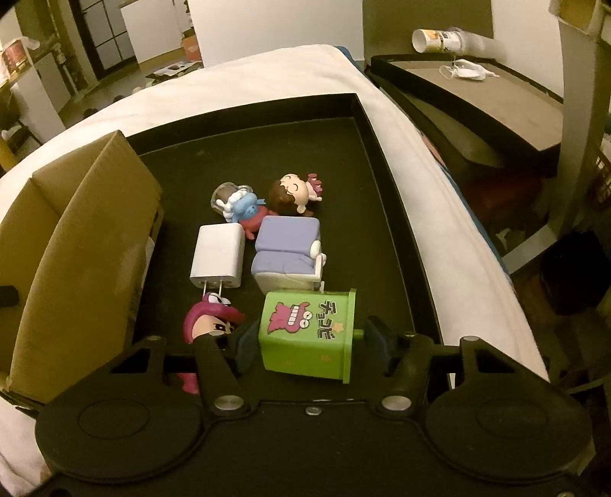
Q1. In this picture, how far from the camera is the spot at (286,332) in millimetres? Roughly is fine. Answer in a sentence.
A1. The distance between the lens and the spot at (286,332) is 125 mm.

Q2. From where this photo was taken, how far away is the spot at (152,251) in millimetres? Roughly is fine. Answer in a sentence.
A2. Along the camera's viewing axis, the spot at (152,251) is 213 mm out.

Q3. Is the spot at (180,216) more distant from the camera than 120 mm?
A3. Yes.

